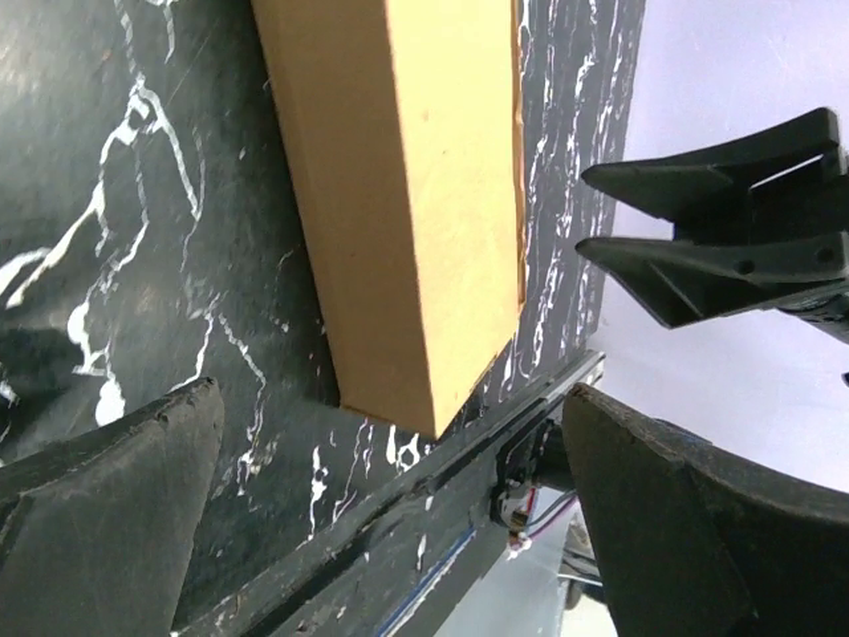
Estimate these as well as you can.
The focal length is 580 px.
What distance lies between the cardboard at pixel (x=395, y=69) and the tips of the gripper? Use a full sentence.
The gap between the jaw tips and the cardboard is about 9.2 centimeters.

